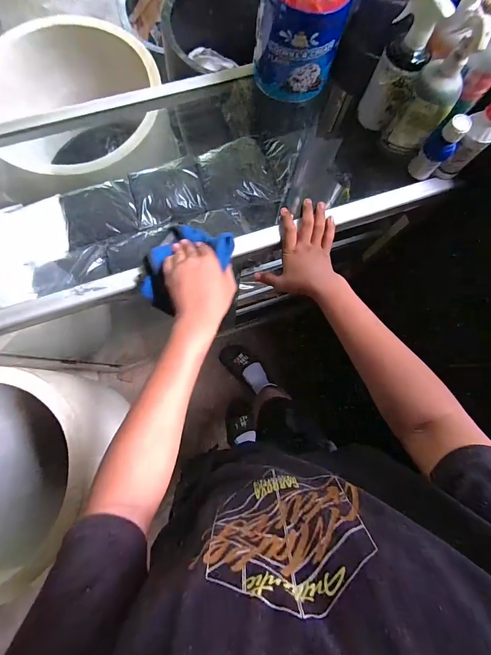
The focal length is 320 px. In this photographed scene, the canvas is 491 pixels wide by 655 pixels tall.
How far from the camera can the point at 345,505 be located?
1.011 feet

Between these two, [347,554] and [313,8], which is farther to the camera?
[313,8]

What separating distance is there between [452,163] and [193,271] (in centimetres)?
47.6

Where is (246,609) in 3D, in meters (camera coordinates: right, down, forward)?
(0.001, 0.182, 0.221)

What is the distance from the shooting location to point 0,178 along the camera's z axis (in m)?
0.719

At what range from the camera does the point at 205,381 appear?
141.8 cm

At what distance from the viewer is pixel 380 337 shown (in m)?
0.429

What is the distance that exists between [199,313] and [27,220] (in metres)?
0.608

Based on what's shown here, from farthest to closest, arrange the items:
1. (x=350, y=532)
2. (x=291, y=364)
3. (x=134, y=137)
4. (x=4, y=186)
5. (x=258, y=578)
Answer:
(x=291, y=364) > (x=134, y=137) > (x=4, y=186) > (x=350, y=532) > (x=258, y=578)

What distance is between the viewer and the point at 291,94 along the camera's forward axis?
1.867ft

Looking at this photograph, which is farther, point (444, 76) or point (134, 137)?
point (134, 137)

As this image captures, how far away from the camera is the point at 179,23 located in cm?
89.6

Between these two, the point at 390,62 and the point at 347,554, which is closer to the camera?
the point at 347,554

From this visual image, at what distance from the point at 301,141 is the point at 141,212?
42.4 centimetres

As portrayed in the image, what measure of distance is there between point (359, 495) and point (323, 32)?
63.3cm

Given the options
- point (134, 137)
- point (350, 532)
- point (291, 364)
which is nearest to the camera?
point (350, 532)

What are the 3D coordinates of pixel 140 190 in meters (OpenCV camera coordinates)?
(-0.252, -0.331, 0.733)

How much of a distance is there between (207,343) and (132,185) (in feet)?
1.733

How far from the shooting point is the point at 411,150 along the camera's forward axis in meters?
0.533

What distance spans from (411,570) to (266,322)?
118.5 cm

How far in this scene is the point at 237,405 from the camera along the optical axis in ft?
4.723

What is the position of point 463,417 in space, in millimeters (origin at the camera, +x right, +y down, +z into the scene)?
(237, 96, 355)

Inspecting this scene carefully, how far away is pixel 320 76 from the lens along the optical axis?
545 mm
